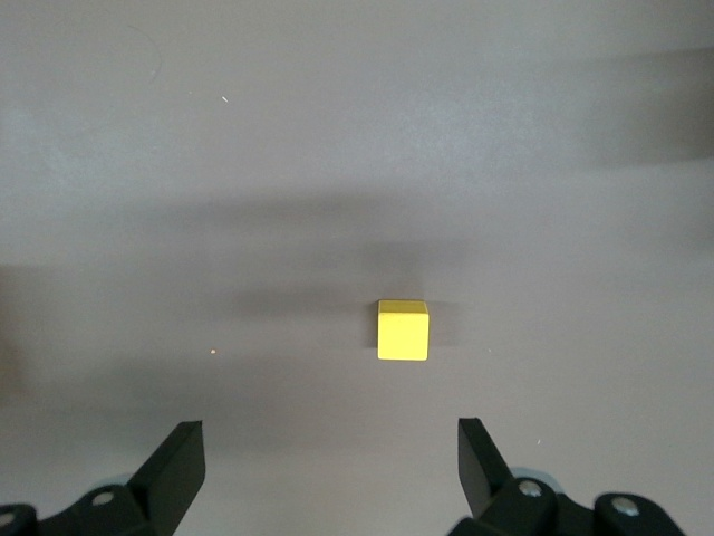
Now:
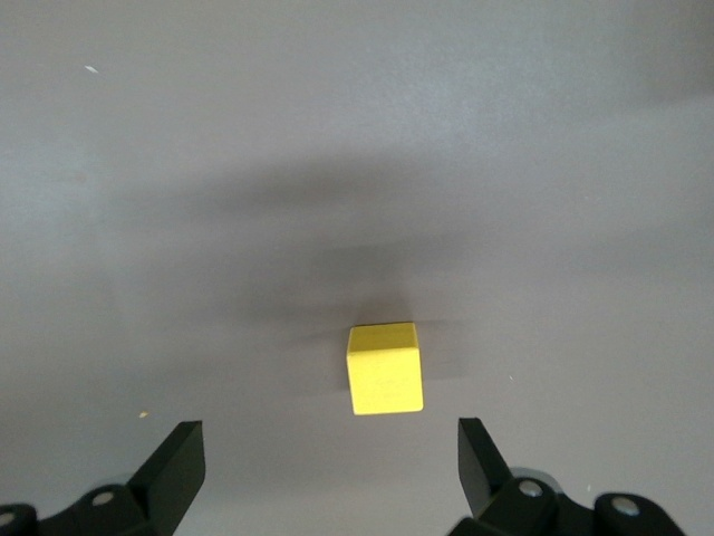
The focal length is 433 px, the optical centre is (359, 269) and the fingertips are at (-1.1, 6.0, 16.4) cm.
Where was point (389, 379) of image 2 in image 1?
[406, 334]
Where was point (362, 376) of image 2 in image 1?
[386, 331]
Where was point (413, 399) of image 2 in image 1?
[421, 351]
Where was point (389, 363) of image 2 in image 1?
[407, 323]
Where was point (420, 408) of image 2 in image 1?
[425, 358]
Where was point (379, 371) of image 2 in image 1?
[399, 328]
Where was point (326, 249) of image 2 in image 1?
[366, 241]
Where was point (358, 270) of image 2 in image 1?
[388, 258]
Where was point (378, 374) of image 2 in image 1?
[398, 330]
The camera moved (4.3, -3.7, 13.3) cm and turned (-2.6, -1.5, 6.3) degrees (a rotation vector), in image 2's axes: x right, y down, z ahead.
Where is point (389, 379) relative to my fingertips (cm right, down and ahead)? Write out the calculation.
Same point in image 1: (406, 334)
Lens distortion: small
With the camera's turn undone = (406, 334) rotated by (2.6, 1.5, -6.3) degrees = (423, 308)
Parallax in y = 308 - 379 = -71 px
Pixels from centre = 308 - 269 = 39 px
Depth = (focal length * move down - pixels from centre * move ahead) / parallax = (433 * (-3.7) - 39 * 13.3) / (-71) = (-1602.1 - 518.7) / (-71) = -2120.8 / (-71) = 29.9 cm
Right of the camera = (x - centre x) * depth / focal length = (389 - 359) * 29.9 / 433 = 2.1 cm
Down from the camera = (y - centre y) * depth / focal length = (379 - 269) * 29.9 / 433 = 7.6 cm
Offset = (right, down, depth) - fingertips = (2.1, 7.6, 29.9) - (-1.1, 6.0, 16.4) = (3.2, 1.6, 13.5) cm
Between the fingers? no
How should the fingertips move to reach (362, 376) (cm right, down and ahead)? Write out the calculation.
Same point in image 1: (386, 331)
Lens distortion: small
With the camera's turn undone = (386, 331) rotated by (2.6, 1.5, -6.3) degrees = (403, 307)
Parallax in y = 307 - 376 = -69 px
Pixels from centre = 307 - 269 = 38 px
Depth = (focal length * move down - pixels from centre * move ahead) / parallax = (433 * (-3.7) - 38 * 13.3) / (-69) = (-1602.1 - 505.4) / (-69) = -2107.5 / (-69) = 30.5 cm
Right of the camera = (x - centre x) * depth / focal length = (362 - 359) * 30.5 / 433 = 0.2 cm
Down from the camera = (y - centre y) * depth / focal length = (376 - 269) * 30.5 / 433 = 7.5 cm
Offset = (right, down, depth) - fingertips = (0.2, 7.5, 30.5) - (-1.1, 6.0, 16.4) = (1.3, 1.5, 14.1) cm
Between the fingers? no
